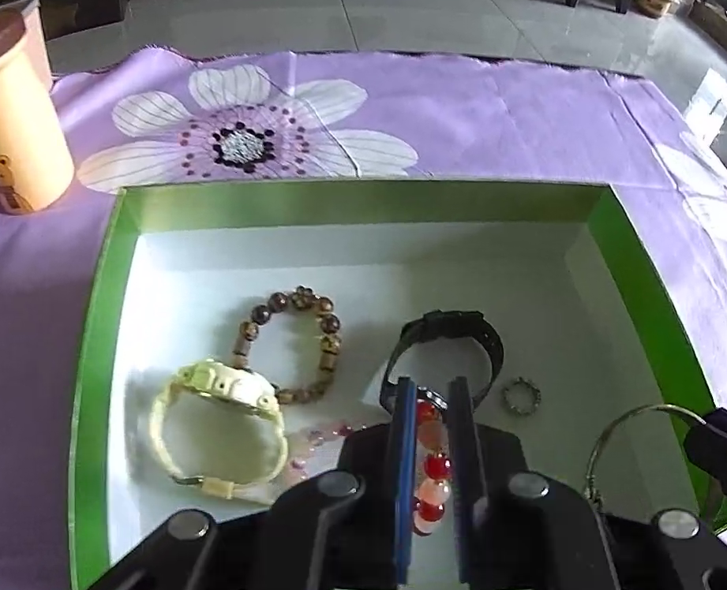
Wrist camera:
From the lens, the spot at (56, 186) is about 0.303 m away.
Along the camera's viewing axis, the spot at (435, 49) is 1.314 m out.
The estimated depth of the spot at (82, 528) from the camera is 0.142 m.
Relative to the camera, the spot at (209, 539) sits at a depth of 0.070 m.
In this image, the depth of the spot at (358, 337) is roughly 0.269 m.
The depth of the spot at (70, 456) is 0.149 m.
